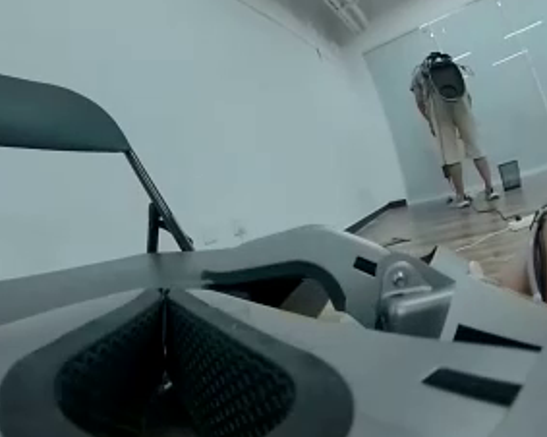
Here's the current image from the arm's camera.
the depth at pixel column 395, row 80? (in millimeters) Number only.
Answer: 3786
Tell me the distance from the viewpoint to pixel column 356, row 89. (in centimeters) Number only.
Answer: 396
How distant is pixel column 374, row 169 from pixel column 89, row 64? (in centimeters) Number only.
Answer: 374
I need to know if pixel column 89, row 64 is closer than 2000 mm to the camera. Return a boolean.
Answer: true
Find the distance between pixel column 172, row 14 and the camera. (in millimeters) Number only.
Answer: 1285
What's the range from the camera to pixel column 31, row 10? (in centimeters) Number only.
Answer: 65
